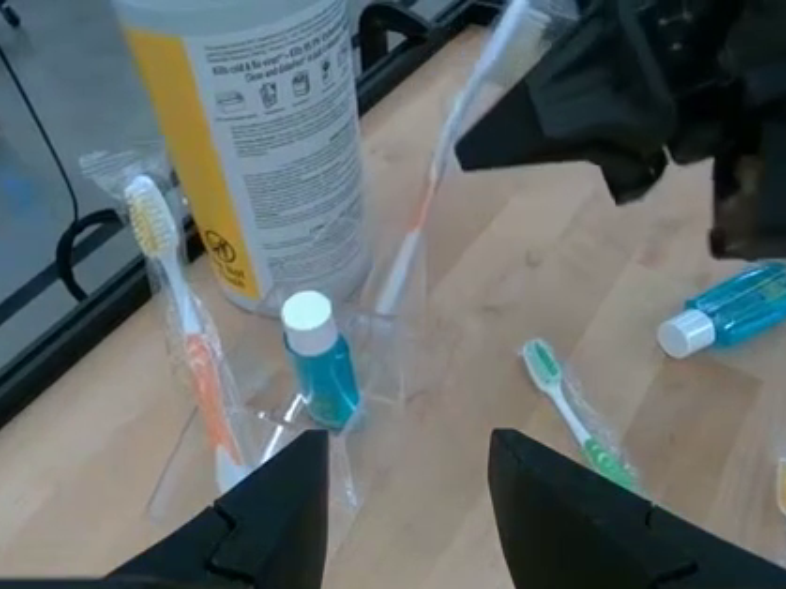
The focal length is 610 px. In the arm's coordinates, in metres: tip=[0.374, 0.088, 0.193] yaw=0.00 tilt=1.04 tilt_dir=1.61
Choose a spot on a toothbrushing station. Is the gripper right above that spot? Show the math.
Toothbrushing station: at (306, 366)
Going straight down, the gripper lands: below the picture
Gap right in the picture ≈ -0.039 m
Gap up in the picture ≈ 0.120 m
Picture right, in the arm's axes = (cos(yaw), sin(yaw)) = (cos(0.00), sin(0.00)) = (1.000, 0.000)
Picture up, in the arm's axes = (-sin(yaw), cos(yaw)) = (0.000, 1.000)
Move = gap right × picture right + gap up × picture up = -0.039 × (1.000, 0.000) + 0.120 × (0.000, 1.000) = (-0.039, 0.120) m
New position = tip + move = (0.374, 0.088) + (-0.039, 0.120) = (0.335, 0.208) m
Length of the move = √((-0.039)² + 0.120²) = 0.126 m
Lined up (within 0.02 m)? 0.126 ≥ 0.02, so no
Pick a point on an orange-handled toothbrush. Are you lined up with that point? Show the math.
Orange-handled toothbrush: at (181, 308)
Going straight down, the gripper lands: below the picture
Gap right in the picture ≈ -0.084 m
Gap up in the picture ≈ 0.113 m
Picture right, in the arm's axes = (cos(yaw), sin(yaw)) = (cos(0.00), sin(0.00)) = (1.000, 0.000)
Picture up, in the arm's axes = (-sin(yaw), cos(yaw)) = (0.000, 1.000)
Move = gap right × picture right + gap up × picture up = -0.084 × (1.000, 0.000) + 0.113 × (0.000, 1.000) = (-0.084, 0.113) m
New position = tip + move = (0.374, 0.088) + (-0.084, 0.113) = (0.290, 0.201) m
Length of the move = √((-0.084)² + 0.113²) = 0.141 m
Lined up (within 0.02 m)? 0.141 ≥ 0.02, so no
